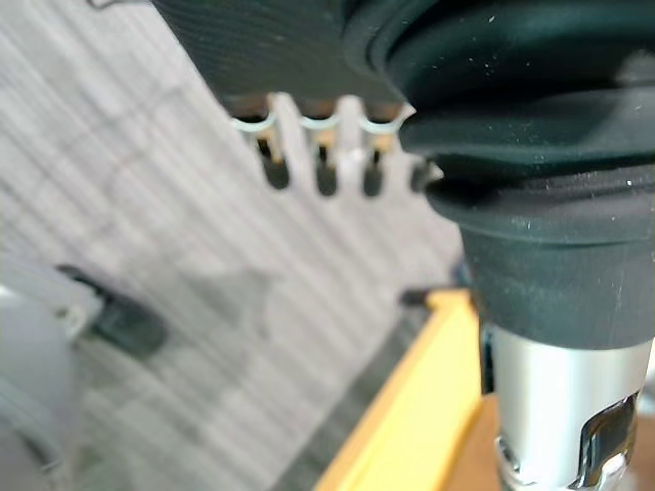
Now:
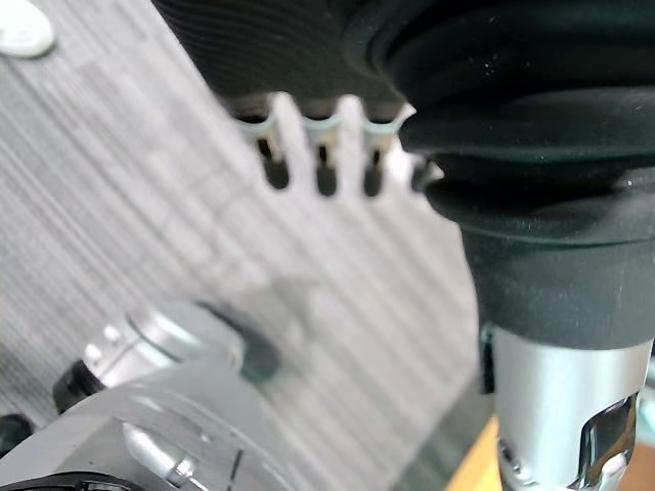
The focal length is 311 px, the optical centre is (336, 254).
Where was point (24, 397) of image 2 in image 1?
out of view
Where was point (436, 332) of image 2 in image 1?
[347, 297]
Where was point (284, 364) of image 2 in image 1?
[176, 335]
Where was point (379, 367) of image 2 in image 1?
[287, 333]
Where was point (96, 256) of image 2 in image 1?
out of view
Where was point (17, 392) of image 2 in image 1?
out of view
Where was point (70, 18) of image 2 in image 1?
out of view
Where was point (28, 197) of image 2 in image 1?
out of view
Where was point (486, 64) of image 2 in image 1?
on the gripper
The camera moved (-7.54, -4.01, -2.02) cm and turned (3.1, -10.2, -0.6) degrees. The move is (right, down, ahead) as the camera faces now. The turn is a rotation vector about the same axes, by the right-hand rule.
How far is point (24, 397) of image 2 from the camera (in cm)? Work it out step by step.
Match in image 1: out of view, so can't triangulate
Depth ≈ 45.2 cm
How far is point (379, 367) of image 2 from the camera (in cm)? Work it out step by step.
Match in image 1: (287, 333)
Lens distortion: small
Without the rotation = (287, 333) rotated by (-3.1, 10.2, 0.6) degrees = (342, 350)
Shift in x = 342 − 379 = -37 px
Pixels from centre = 342 − 336 = 6 px
Depth = (focal length × move right − pixels from centre × move ahead) / shift = (311 × (-7.54) − 6 × (-2.02)) / (-37) = (-2344.94 − (-12.12)) / (-37) = -2332.82 / (-37) = 63.0 cm
